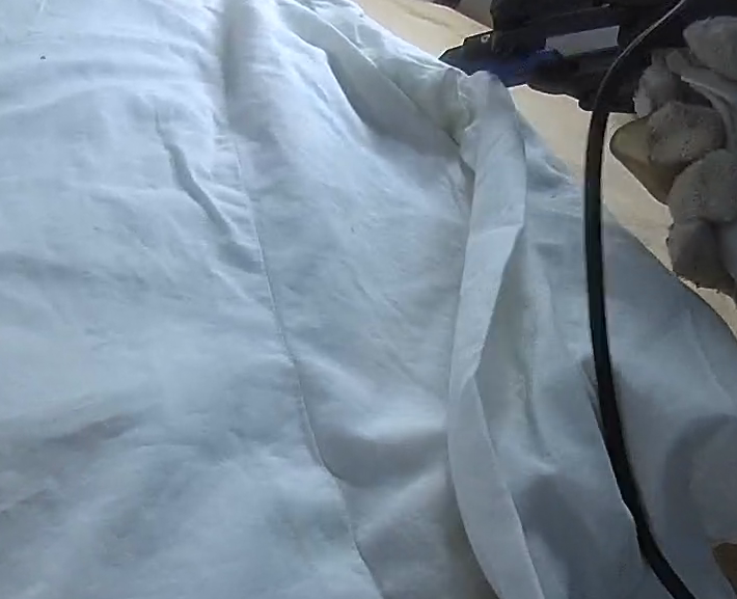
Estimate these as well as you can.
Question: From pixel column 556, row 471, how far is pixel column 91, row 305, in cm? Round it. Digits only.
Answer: 11

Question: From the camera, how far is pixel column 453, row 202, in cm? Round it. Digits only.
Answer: 23

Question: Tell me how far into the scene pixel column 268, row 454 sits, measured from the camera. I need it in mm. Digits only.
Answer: 119

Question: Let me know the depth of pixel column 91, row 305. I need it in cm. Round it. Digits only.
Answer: 13

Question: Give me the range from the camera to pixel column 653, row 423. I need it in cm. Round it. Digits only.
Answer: 14

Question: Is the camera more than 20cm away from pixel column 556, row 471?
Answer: no

